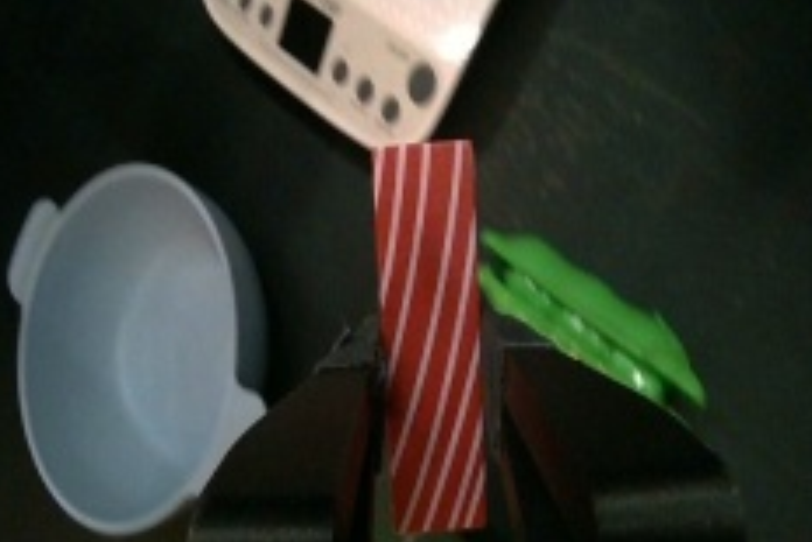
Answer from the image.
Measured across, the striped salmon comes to 2.3 cm.
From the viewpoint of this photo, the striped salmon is 13.1 cm away.
